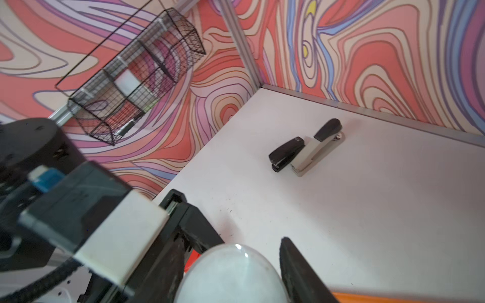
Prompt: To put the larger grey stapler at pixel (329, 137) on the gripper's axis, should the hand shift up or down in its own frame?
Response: down

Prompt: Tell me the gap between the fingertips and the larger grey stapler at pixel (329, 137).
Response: 389mm

